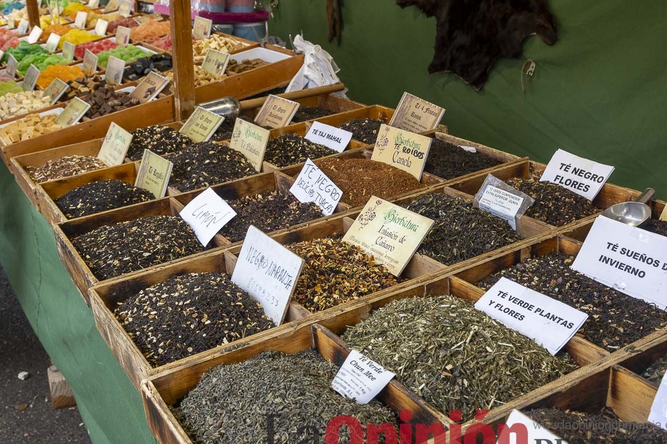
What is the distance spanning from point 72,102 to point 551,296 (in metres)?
2.40

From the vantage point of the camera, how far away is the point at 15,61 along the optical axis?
12.7 feet

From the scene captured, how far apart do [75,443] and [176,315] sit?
4.79ft

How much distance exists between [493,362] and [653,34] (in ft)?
6.27

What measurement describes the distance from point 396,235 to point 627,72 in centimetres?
159

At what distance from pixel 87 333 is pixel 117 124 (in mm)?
1172

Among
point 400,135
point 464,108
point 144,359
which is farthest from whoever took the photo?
point 464,108

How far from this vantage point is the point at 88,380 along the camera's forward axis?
1.93m

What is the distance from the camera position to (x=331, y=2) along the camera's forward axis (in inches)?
172

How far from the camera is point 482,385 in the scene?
1105 mm

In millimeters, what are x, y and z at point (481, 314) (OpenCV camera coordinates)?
(314, 196, 1294)

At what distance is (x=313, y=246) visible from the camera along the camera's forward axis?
1.67 meters

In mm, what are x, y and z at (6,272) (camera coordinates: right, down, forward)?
(-1656, 255, 3070)

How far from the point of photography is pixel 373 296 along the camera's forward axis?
4.58ft

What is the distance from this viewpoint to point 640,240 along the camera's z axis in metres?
1.36

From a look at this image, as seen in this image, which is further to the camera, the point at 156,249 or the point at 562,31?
the point at 562,31

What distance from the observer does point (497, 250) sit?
159 cm

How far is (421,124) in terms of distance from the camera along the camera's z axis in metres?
2.63

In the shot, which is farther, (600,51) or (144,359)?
(600,51)

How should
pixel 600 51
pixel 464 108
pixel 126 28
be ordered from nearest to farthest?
pixel 600 51
pixel 464 108
pixel 126 28

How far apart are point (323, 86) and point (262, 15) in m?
1.36

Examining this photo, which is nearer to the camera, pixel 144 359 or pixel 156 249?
pixel 144 359

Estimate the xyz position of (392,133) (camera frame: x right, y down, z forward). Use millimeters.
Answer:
(216, -325, 2255)
